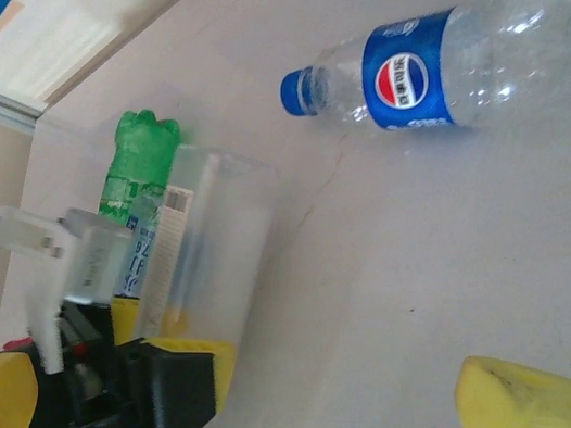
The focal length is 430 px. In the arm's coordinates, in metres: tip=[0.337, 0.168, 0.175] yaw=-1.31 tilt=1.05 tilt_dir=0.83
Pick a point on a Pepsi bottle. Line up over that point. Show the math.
Pepsi bottle: pixel (416, 66)
Where the gripper would land: (472, 380)
Error right in the picture ~ 0.016 m, after correcting for the viewing angle (in raw pixels, the point is left of the landing spot)
Error up in the picture ~ 0.140 m
Picture right, in the arm's axes = (cos(yaw), sin(yaw)) = (cos(-1.31), sin(-1.31)) = (0.258, -0.966)
Picture up, in the arm's axes = (-sin(yaw), cos(yaw)) = (0.966, 0.258)
Move = error right * picture right + error up * picture up = 0.016 * (0.258, -0.966) + 0.140 * (0.966, 0.258) = (0.139, 0.021) m
Target = tip + move = (0.337, 0.168) + (0.139, 0.021) = (0.476, 0.189) m
Length of the move = sqrt(0.139**2 + 0.021**2) = 0.141 m
Already lined up (within 0.02 m)? 0.141 >= 0.02, so no
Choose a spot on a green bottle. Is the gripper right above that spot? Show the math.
Green bottle: pixel (136, 164)
Where the gripper would land: (472, 380)
Error right in the picture ~ -0.234 m
Error up in the picture ~ 0.179 m
Picture right, in the arm's axes = (cos(yaw), sin(yaw)) = (cos(-1.31), sin(-1.31)) = (0.258, -0.966)
Picture up, in the arm's axes = (-sin(yaw), cos(yaw)) = (0.966, 0.258)
Move = error right * picture right + error up * picture up = -0.234 * (0.258, -0.966) + 0.179 * (0.966, 0.258) = (0.113, 0.272) m
Target = tip + move = (0.337, 0.168) + (0.113, 0.272) = (0.450, 0.440) m
Length of the move = sqrt(0.113**2 + 0.272**2) = 0.295 m
Lined up (within 0.02 m)? 0.295 >= 0.02, so no
